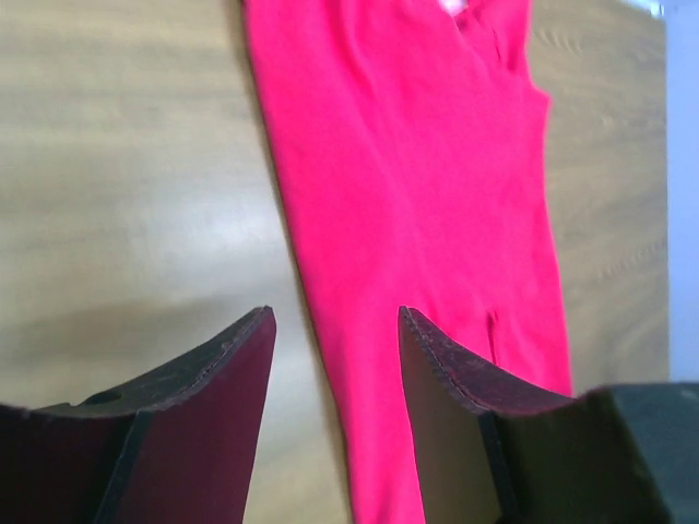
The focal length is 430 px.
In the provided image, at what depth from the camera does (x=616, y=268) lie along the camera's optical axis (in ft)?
1.600

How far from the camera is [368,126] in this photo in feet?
0.798

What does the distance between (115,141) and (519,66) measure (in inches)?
11.33

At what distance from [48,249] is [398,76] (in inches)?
7.85

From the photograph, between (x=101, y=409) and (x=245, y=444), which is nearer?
(x=101, y=409)

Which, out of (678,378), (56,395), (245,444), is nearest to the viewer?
(245,444)

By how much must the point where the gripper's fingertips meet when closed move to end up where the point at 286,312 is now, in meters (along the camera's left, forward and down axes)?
(0.028, 0.073, 0.007)

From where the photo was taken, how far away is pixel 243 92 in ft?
0.666

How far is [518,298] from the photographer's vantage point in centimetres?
34.5

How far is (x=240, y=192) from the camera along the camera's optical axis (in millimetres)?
205

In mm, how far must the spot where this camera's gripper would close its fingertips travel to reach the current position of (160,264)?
86

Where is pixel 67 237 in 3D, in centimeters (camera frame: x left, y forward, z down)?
(10.9, 16.2, -1.2)

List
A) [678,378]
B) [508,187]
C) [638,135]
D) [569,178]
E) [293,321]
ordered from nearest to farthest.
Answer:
[293,321], [508,187], [569,178], [638,135], [678,378]

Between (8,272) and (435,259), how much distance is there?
216 millimetres

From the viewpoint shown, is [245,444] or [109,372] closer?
[245,444]

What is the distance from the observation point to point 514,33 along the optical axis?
31.8cm

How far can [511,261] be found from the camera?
13.25 inches

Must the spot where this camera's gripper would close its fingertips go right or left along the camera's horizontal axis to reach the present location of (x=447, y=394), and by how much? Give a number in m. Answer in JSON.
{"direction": "right", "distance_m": 0.023}

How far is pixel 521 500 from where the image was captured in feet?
0.173

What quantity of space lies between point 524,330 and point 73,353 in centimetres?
31.6

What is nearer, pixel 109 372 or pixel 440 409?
pixel 440 409

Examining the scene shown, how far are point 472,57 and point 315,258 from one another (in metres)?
0.179

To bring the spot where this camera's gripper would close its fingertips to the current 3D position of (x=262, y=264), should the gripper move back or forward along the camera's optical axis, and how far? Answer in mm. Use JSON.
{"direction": "forward", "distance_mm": 64}

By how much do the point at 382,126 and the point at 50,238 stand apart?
0.175m

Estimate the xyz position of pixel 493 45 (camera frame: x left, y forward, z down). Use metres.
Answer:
(-0.099, 0.300, -0.158)

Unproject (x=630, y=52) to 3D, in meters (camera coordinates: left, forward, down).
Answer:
(-0.323, 0.491, -0.250)

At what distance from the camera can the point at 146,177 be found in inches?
7.03
